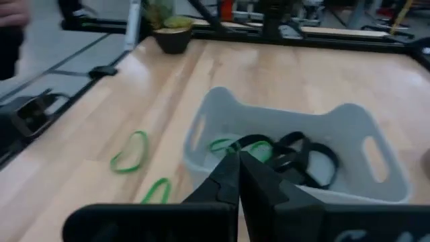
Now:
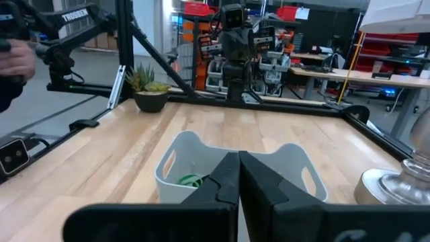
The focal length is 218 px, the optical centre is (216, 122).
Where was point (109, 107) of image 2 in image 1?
[127, 48]
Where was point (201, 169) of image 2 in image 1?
[235, 129]
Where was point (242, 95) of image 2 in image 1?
[280, 27]
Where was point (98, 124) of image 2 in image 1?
[117, 71]
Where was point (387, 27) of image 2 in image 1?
out of view
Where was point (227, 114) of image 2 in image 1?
[262, 53]
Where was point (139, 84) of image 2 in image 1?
[158, 19]
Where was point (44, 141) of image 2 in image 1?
[64, 95]
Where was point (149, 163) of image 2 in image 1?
[175, 119]
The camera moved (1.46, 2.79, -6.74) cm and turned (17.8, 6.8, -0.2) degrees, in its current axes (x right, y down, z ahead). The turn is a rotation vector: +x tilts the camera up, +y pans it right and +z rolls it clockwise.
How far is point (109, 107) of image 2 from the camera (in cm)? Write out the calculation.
Same point in image 1: (127, 48)
Lens distortion: small
Without the rotation = (127, 48) rotated by (-17.8, -6.8, 0.2) degrees = (101, 116)
Parallax in y = 116 - 107 = 9 px, too small to triangulate
Depth ≈ 62.3 cm
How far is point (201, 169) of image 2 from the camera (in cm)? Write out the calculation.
Same point in image 1: (235, 129)
Lens distortion: small
Without the rotation = (235, 129) rotated by (-17.8, -6.8, 0.2) degrees = (209, 200)
Parallax in y = 200 - 169 = 31 px
Pixels from centre = 200 - 122 = 78 px
Depth = (focal length * move down - pixels from centre * move ahead) / parallax = (218 * 2.79 - 78 * (-6.74)) / 31 = (608.22 - (-525.72)) / 31 = 1133.94 / 31 = 36.6 cm
